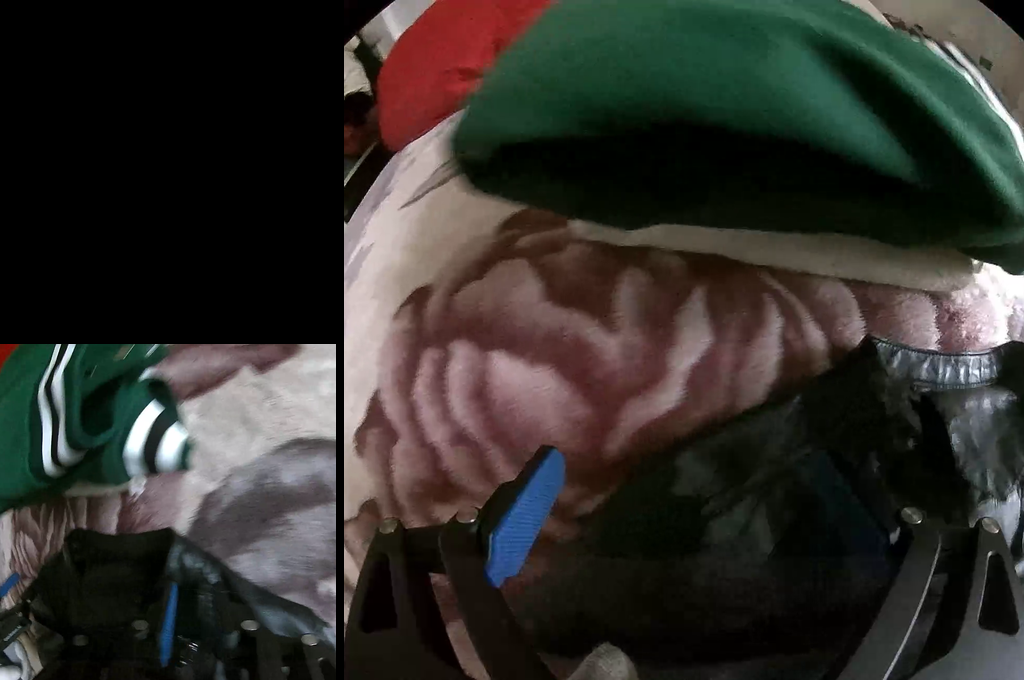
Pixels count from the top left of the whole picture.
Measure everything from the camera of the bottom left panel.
Looking at this photo, would you say the point at column 153, row 624 is nearer to the camera than the point at column 165, row 521? -> yes
Estimate the distance between the camera and the point at column 258, row 643. No need to be exact. Tell me briefly. -> Looks like 6 cm.
Give me the depth of the point at column 158, row 618. No need to be exact. Tell me briefly. -> Somewhere near 8 cm.
What distance separates the point at column 140, row 649 from the camera? No need to be exact. Tell me briefly. -> Its depth is about 6 cm.
